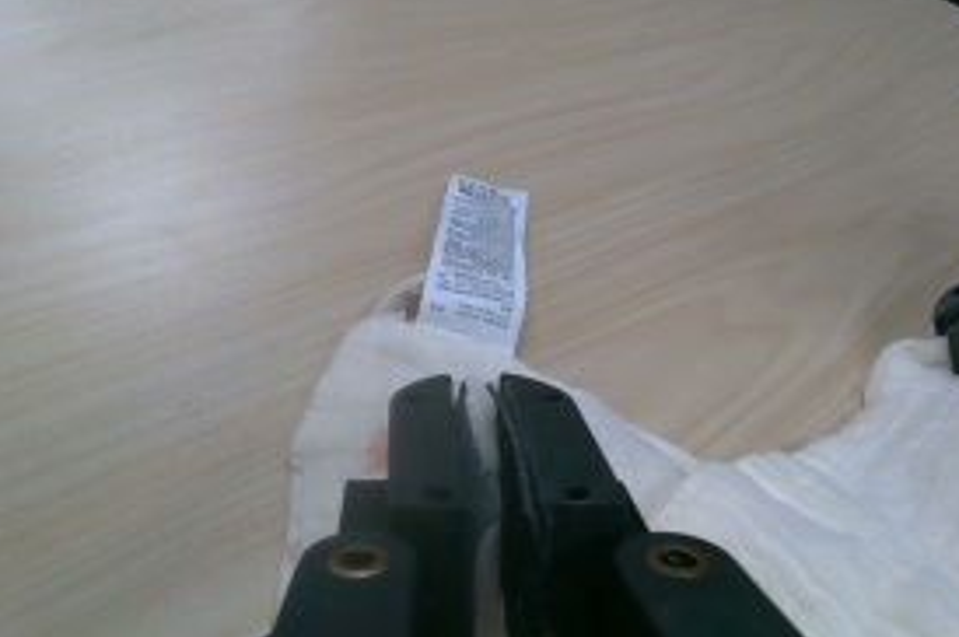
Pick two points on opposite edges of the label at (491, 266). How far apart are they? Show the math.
True size ~ 3.1 cm
Opposite edges: (430, 252), (525, 274)
Size in pixels = sqrt((525 - 430)**2 + (274 - 252)**2) = 98 px
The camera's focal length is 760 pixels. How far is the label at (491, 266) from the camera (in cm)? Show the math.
Depth = focal length * true size / size in pixels = 760 * 3.1 / 98 = 24.0 cm
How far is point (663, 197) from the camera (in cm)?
29.3
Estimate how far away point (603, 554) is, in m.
0.077
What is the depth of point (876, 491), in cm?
20.1
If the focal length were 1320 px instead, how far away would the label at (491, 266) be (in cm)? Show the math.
Depth = focal length * true size / size in pixels = 1320 * 3.1 / 98 = 41.8 cm
